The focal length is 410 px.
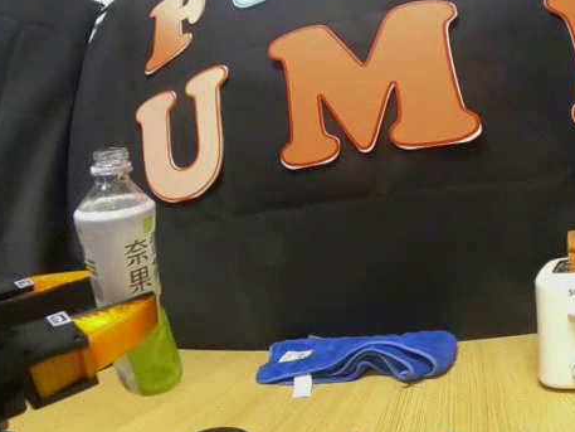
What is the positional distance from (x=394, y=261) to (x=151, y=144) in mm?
685

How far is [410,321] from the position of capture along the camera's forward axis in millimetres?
657

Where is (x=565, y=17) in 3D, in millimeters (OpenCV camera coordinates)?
(418, -403, 468)

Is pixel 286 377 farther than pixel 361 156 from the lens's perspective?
No

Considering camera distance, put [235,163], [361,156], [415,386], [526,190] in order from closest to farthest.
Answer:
[415,386]
[526,190]
[361,156]
[235,163]

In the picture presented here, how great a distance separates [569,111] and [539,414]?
19.70 inches

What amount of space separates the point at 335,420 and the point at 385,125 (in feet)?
1.738

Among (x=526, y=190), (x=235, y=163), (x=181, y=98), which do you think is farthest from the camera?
(x=181, y=98)

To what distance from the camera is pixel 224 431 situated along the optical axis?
1.444ft

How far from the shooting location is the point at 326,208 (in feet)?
2.379

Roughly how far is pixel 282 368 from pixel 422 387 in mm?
251

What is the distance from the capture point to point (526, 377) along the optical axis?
0.412 metres

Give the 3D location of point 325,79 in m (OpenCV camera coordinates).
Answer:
(0.058, -0.294, 0.724)

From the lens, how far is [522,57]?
523mm

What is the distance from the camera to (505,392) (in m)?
0.393

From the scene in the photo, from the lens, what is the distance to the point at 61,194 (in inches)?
44.41

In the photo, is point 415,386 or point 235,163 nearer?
point 415,386

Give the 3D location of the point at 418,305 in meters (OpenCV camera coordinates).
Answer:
(0.223, 0.175, 0.648)

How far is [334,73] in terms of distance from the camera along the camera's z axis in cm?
71.4

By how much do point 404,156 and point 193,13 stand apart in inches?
30.88

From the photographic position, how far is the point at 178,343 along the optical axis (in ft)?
3.070

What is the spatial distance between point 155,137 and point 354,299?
660mm

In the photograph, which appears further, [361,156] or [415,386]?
[361,156]
